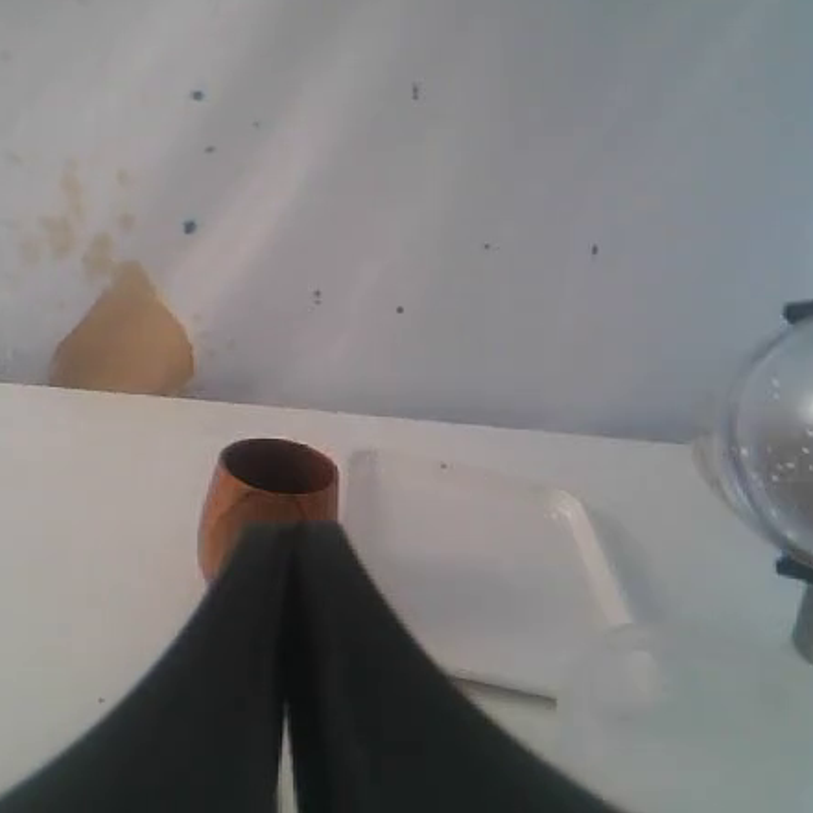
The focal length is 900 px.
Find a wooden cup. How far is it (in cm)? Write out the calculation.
Pixel: (247, 483)
Opposite edges: (202, 520), (330, 459)
Size in the image = √((330 - 202)² + (520 - 459)²) = 142 px
True size ≈ 7.0 cm
Depth = focal length · true size / size in the image = 900 · 7.0 / 142 = 44.4 cm
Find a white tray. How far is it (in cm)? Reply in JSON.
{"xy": [489, 561], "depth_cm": 48.8}
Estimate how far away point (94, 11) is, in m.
0.56
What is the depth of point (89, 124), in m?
0.58
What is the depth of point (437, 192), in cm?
62.0
